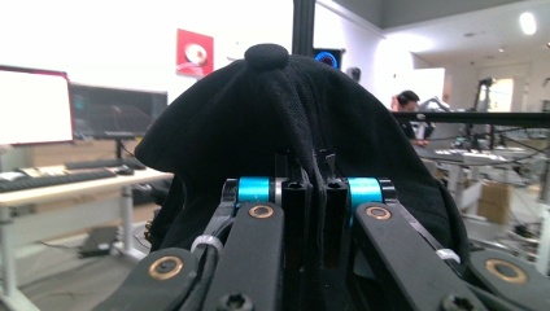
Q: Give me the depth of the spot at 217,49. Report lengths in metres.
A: ~3.24 meters
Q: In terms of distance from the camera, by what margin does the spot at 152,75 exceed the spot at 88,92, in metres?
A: ~1.22 meters
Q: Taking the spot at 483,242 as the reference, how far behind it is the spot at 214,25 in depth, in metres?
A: ~0.91 meters
